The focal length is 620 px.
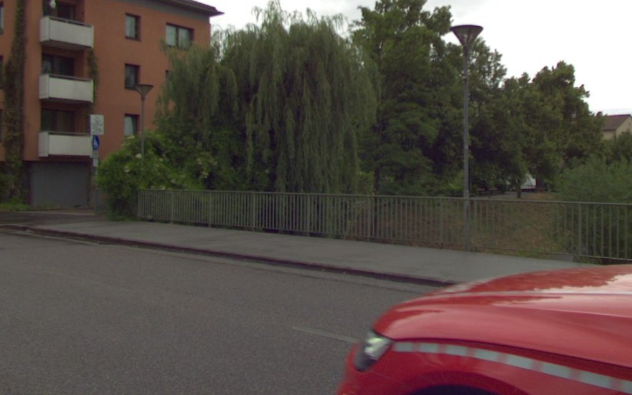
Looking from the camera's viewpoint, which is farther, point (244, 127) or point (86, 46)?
point (86, 46)

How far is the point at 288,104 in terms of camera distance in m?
22.8

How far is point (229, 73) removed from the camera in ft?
74.9

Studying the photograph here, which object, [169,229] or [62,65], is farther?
[62,65]

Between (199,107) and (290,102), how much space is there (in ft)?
11.0

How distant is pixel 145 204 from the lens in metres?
20.1

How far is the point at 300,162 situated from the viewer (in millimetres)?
22292

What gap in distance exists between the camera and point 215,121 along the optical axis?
76.2ft

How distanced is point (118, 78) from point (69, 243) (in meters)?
20.3

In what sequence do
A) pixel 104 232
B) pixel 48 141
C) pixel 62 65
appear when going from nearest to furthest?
1. pixel 104 232
2. pixel 48 141
3. pixel 62 65

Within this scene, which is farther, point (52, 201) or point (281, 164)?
point (52, 201)

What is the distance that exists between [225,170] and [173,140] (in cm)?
231

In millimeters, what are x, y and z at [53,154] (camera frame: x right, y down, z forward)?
(-12932, -2061, 30876)

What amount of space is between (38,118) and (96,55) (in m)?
4.62

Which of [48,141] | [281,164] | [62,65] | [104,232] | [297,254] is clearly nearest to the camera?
[297,254]

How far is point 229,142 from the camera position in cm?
2263

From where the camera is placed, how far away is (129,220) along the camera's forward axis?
20.2 metres

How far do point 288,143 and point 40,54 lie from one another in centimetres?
1641

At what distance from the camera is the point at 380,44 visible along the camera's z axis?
31.6m

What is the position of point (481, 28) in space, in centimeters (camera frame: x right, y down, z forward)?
(324, -324, 1197)

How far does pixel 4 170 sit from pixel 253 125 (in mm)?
15795

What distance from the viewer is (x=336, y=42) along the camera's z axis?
2189 centimetres

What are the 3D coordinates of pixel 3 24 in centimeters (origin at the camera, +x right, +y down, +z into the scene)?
(-1777, -956, 3539)
